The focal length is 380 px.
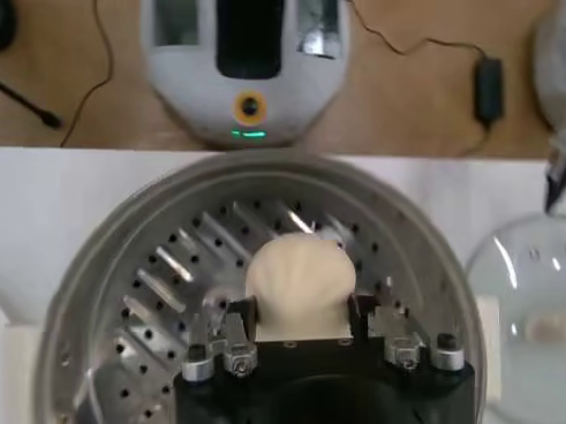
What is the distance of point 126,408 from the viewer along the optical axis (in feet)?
0.98

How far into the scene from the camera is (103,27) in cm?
116.6

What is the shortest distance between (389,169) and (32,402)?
1.405ft

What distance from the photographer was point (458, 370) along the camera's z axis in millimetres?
143

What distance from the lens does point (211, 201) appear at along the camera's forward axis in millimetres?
311

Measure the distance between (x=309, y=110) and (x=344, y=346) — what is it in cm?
92.0

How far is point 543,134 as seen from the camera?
1.36 meters

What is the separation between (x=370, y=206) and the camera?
0.31 m

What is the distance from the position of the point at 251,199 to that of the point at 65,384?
189 mm

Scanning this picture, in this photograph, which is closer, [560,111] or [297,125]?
[297,125]

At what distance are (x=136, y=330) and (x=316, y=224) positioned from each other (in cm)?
17.1

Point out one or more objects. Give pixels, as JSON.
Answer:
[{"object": "cream bun", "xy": [301, 286]}]

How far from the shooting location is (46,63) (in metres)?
1.15

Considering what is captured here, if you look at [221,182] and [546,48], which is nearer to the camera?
[221,182]

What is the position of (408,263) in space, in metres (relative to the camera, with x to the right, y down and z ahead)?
(0.106, 0.043, 0.319)

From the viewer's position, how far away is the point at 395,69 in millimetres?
1293

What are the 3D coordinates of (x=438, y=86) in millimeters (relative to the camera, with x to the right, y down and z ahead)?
(538, -432, 1314)

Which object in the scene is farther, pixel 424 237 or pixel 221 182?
pixel 221 182
